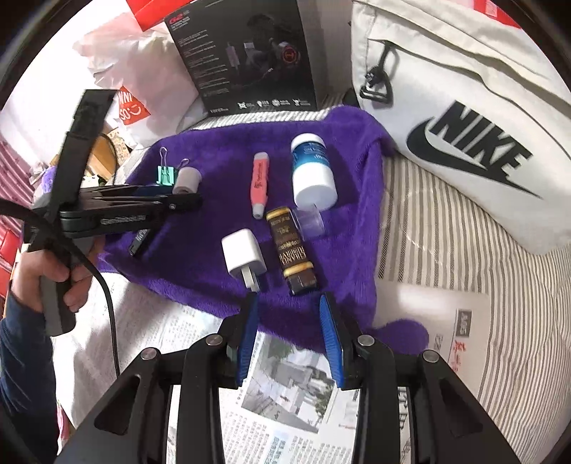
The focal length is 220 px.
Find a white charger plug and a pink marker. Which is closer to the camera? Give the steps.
White charger plug: at (242, 255), depth ~ 15.8 cm
Pink marker: at (258, 189), depth ~ 20.7 cm
Depths: 15.8 < 20.7
Closer: white charger plug
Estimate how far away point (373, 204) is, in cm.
15.2
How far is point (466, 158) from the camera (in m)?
0.137
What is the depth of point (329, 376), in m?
0.132
